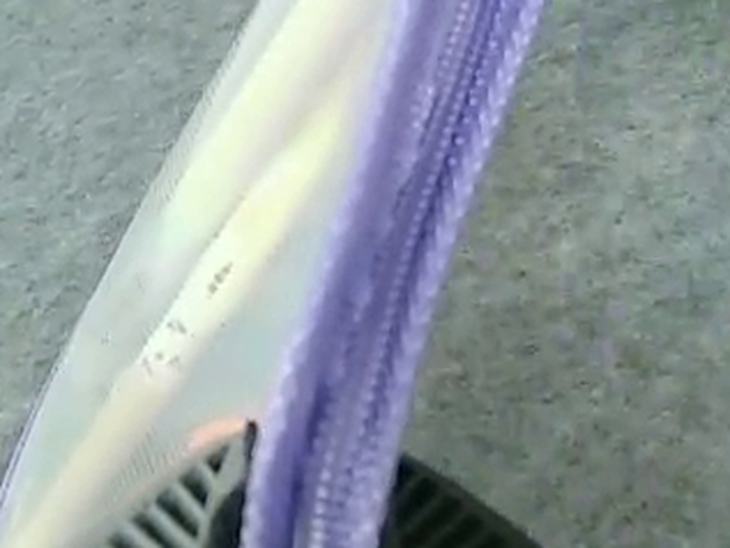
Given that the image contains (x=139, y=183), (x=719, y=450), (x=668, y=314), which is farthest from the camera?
(x=139, y=183)

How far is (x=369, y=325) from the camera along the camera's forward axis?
0.10 meters

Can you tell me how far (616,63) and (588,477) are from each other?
13.0 cm

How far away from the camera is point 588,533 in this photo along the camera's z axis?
0.23 meters

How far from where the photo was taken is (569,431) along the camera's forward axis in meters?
0.24

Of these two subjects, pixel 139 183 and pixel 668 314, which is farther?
pixel 139 183

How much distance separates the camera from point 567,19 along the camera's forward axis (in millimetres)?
323

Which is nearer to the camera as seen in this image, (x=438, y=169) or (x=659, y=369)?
(x=438, y=169)

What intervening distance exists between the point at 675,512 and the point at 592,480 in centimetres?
1.9

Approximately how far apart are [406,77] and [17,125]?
318 mm

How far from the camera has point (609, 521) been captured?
227 mm

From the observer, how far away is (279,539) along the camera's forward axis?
4.02 inches

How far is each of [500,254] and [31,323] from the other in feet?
0.48

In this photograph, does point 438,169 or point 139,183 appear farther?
point 139,183

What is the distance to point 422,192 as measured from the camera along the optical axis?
9.9 centimetres

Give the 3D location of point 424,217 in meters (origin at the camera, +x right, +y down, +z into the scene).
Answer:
(0.006, -0.005, 0.101)

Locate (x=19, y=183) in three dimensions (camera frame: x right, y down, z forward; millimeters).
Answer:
(-121, -32, 364)

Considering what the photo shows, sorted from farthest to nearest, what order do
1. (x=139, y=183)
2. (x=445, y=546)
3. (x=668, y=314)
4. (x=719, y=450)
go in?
(x=139, y=183) → (x=668, y=314) → (x=719, y=450) → (x=445, y=546)

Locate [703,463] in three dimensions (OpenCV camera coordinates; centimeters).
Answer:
(7.4, 4.2, 22.8)

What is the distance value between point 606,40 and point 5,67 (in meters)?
0.23

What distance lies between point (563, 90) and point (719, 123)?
4.7 centimetres

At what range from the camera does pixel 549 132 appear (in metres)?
0.30

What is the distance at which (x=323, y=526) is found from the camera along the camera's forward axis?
0.10 metres
